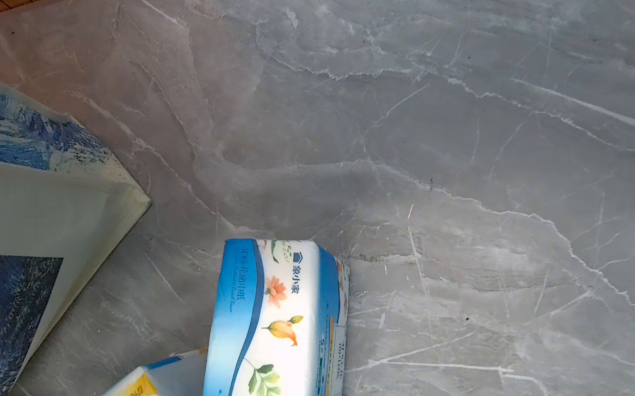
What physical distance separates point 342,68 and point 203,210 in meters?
0.18

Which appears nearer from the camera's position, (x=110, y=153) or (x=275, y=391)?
(x=275, y=391)

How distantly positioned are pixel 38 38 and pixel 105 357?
389 millimetres

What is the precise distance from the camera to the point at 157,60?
43.4 cm

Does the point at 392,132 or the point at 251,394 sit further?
the point at 392,132

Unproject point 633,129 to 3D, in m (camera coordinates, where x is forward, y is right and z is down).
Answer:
(0.277, 0.228, -0.045)

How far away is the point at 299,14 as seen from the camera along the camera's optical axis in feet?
1.30

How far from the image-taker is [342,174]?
0.33 m

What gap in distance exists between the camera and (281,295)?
0.720 feet

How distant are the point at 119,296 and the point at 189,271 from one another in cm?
7.6

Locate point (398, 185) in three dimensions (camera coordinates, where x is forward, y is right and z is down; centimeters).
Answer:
(31.4, 6.6, -0.8)

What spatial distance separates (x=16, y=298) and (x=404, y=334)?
30.2cm

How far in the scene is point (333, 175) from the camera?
1.093ft

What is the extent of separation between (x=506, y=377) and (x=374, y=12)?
1.014 ft

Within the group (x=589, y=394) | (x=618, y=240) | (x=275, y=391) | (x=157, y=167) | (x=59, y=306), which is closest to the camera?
(x=275, y=391)

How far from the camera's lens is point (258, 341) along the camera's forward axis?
0.705 ft

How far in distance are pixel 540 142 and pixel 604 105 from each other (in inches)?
1.98

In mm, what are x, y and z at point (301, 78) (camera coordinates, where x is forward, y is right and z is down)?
(373, -15, -103)

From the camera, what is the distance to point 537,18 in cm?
32.4

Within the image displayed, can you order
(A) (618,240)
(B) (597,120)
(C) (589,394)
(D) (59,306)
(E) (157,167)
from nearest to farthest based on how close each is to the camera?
(C) (589,394), (A) (618,240), (B) (597,120), (D) (59,306), (E) (157,167)

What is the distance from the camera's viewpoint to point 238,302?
225 millimetres

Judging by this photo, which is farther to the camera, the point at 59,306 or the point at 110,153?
the point at 110,153

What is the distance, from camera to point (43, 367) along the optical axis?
358mm
